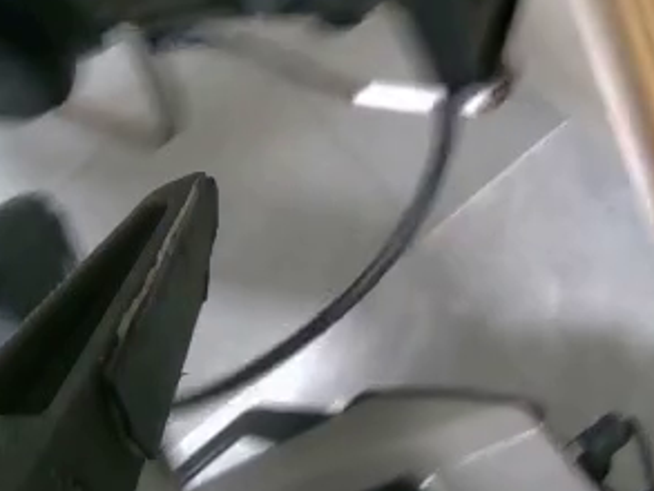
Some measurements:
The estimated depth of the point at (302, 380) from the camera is 42 inches.
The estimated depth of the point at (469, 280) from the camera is 35 inches.
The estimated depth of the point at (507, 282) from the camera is 34 inches.
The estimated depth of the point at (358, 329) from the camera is 40 inches.
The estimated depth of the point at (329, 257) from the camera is 38 inches.
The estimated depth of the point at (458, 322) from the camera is 35 inches.
